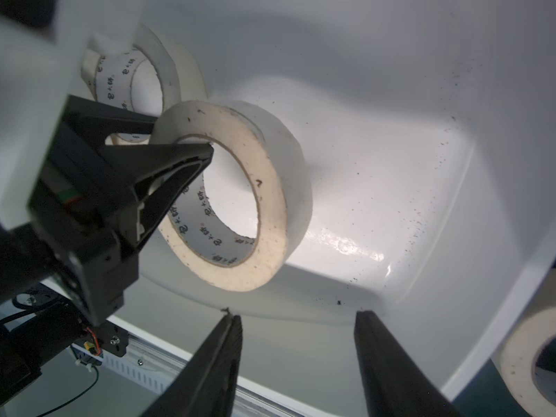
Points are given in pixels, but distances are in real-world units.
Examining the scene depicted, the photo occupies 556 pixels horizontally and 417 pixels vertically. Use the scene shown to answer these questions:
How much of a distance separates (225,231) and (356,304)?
0.508ft

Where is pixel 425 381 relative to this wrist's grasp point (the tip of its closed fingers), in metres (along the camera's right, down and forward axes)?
(0.036, -0.002, -0.031)

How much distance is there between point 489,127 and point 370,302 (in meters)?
0.173

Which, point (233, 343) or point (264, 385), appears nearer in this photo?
point (233, 343)

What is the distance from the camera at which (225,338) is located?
89mm

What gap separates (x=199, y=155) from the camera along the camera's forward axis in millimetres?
138

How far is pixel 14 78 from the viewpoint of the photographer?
62mm

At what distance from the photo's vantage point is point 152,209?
0.467 feet

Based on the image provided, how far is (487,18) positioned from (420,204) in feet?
0.426

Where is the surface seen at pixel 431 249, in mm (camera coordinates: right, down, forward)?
(138, 34, 202)

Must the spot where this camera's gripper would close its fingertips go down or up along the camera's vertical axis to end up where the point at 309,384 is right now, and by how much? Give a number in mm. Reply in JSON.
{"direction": "down", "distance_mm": 85}

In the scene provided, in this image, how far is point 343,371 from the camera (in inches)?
7.82

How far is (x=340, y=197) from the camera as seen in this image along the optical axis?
0.215 m

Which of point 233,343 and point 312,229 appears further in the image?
point 312,229

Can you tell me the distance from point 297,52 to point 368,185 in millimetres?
123

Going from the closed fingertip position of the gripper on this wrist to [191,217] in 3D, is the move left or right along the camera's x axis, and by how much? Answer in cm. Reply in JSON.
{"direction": "left", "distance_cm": 6.9}

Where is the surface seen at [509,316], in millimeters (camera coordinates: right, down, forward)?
(127, 55, 122)

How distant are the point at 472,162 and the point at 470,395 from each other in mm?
219

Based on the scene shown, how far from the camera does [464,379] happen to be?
14.2 centimetres

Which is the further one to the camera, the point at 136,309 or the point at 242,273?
the point at 136,309

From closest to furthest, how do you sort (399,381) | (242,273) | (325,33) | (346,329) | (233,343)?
(399,381) → (233,343) → (242,273) → (325,33) → (346,329)

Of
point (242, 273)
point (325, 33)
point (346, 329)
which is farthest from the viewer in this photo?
point (346, 329)

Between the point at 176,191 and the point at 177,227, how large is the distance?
1.17 inches

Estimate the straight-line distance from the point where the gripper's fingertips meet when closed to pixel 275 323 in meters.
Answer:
0.151

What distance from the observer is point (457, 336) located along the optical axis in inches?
6.11

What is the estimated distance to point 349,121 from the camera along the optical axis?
7.72 inches

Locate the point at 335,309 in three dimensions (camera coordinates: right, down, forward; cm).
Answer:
(6.2, 9.9, 24.5)
